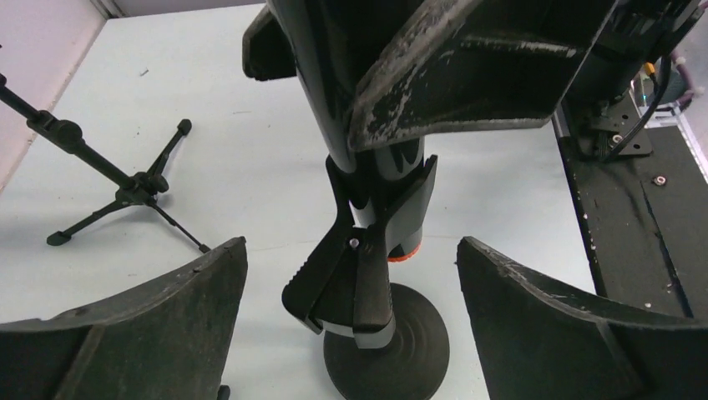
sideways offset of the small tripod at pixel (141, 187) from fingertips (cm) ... left: 23.5
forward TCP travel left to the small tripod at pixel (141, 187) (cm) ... 18.4
